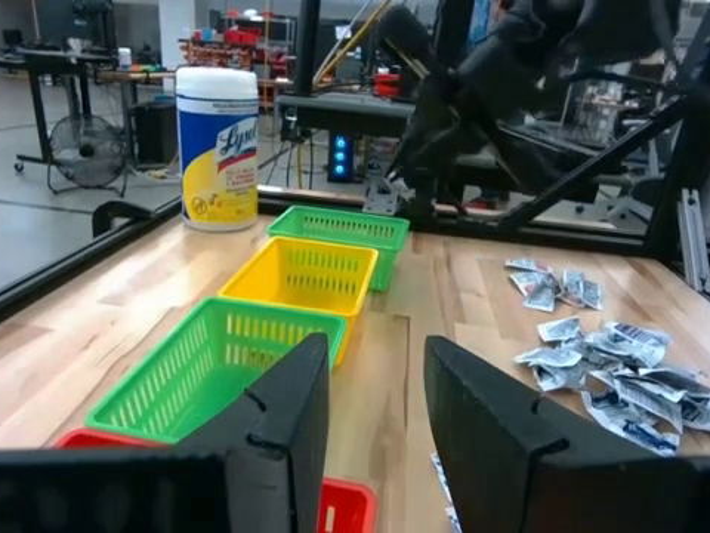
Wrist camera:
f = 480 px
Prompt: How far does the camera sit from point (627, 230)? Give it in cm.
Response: 78.2 centimetres

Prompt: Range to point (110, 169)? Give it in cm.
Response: 307.7 centimetres

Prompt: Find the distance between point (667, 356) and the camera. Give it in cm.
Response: 47.5 centimetres

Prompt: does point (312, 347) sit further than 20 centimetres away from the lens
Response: no

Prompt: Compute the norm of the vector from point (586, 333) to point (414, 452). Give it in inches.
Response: 10.5 inches

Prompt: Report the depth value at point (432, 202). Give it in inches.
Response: 29.8 inches

